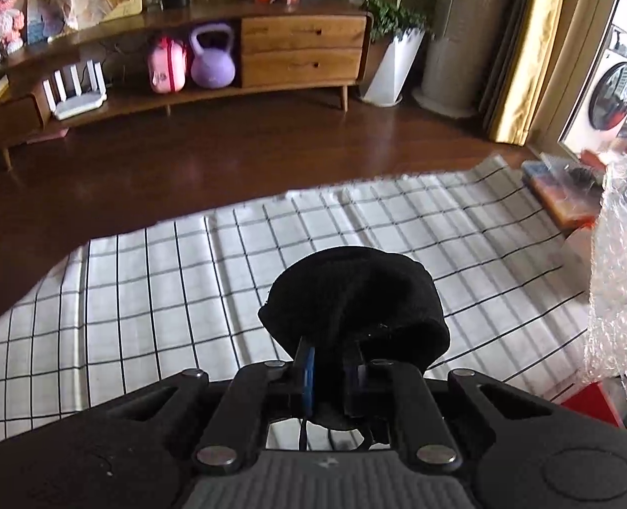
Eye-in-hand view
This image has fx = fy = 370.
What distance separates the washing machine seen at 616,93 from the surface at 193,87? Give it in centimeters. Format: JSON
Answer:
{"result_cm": 226.3}
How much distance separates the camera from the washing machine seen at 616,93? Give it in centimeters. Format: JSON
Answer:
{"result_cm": 149.4}
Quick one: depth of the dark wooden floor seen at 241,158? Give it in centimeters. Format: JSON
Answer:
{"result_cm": 137.1}
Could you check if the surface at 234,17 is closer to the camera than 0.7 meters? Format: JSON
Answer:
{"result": false}
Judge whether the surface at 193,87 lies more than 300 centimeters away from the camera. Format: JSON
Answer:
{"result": false}
